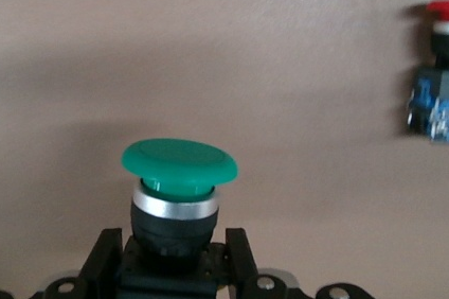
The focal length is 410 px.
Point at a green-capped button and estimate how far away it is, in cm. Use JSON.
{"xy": [182, 170], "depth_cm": 12.9}
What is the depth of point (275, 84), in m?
0.248
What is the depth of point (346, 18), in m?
0.243
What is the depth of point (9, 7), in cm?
23.9
